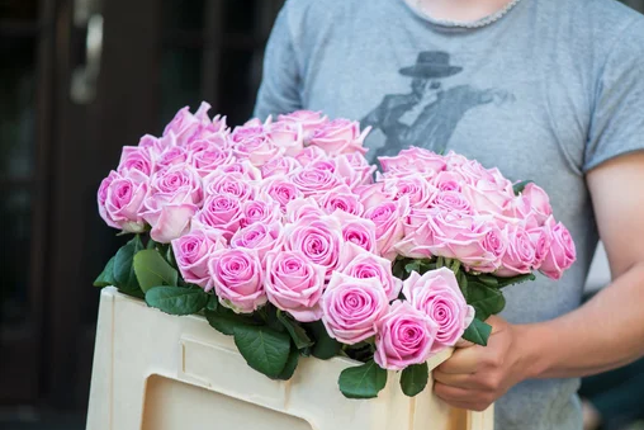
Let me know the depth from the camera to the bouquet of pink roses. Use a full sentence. The bouquet of pink roses is at a depth of 1.54 m.
